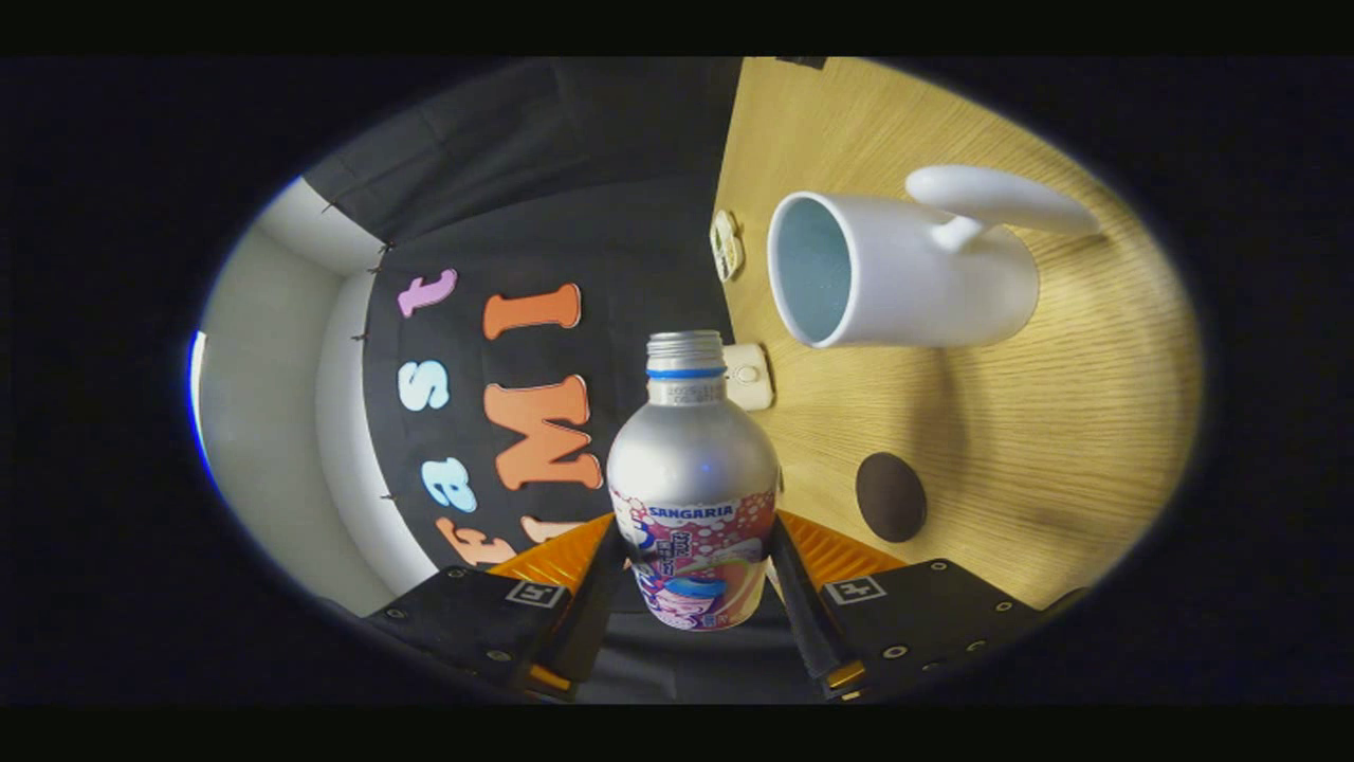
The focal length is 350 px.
**Ignore everything else; how wide is the bottle at (x=693, y=467), in cm? Roughly is fine.**
approx. 5 centimetres

**I want to know how far the bottle at (x=693, y=467) is from the camera. (in cm) Roughly is fine.**
approx. 10 centimetres

